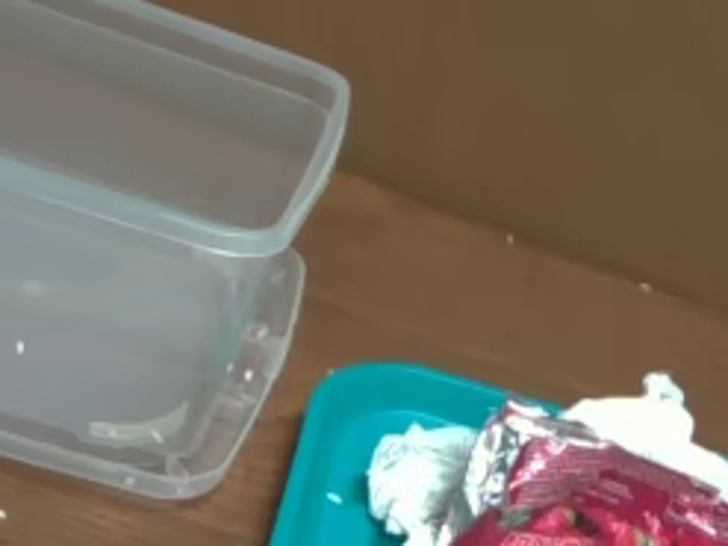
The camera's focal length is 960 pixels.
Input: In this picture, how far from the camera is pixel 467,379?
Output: 45.2 cm
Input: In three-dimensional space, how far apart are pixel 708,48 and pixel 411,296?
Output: 23.0 cm
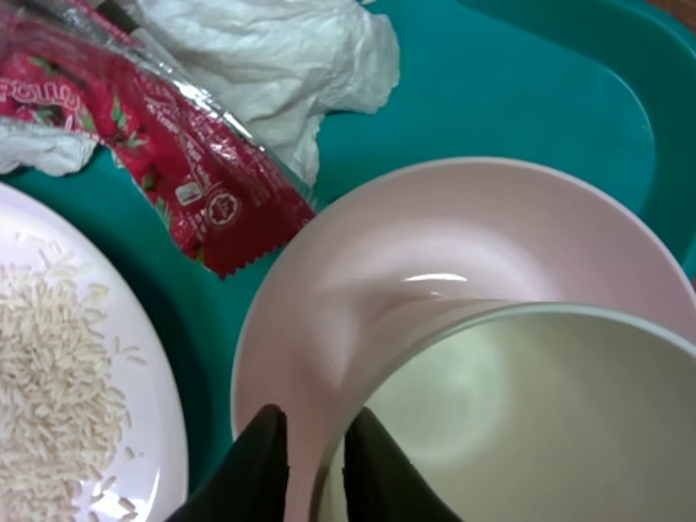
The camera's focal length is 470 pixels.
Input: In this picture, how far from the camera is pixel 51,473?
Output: 14.8 cm
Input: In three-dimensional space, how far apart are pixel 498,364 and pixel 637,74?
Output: 11.1 cm
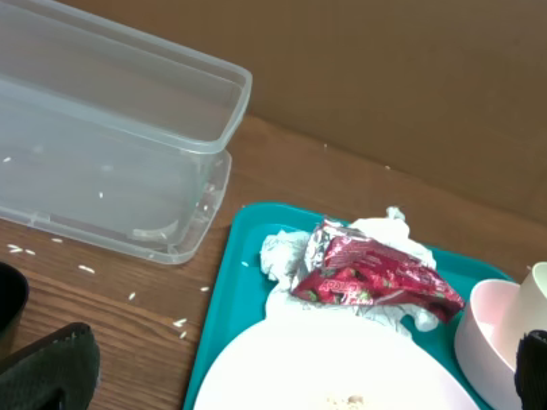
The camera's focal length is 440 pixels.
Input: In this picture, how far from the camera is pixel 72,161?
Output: 31.0 cm
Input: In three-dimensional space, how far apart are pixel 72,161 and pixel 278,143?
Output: 30.1 cm
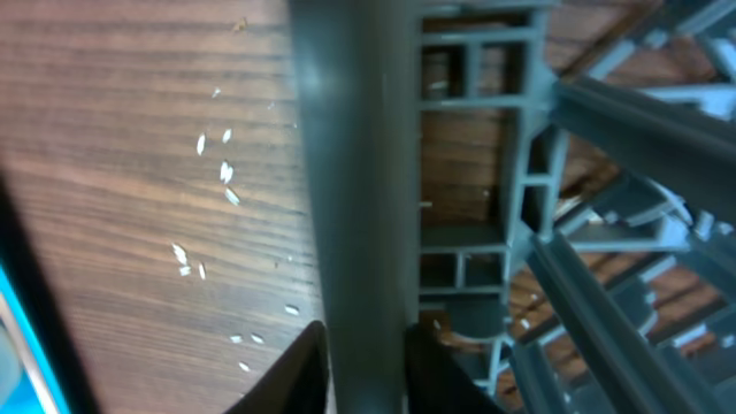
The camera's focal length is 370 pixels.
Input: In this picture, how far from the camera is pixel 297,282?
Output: 17.4 cm
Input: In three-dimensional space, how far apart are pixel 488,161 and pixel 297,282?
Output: 9.9 cm
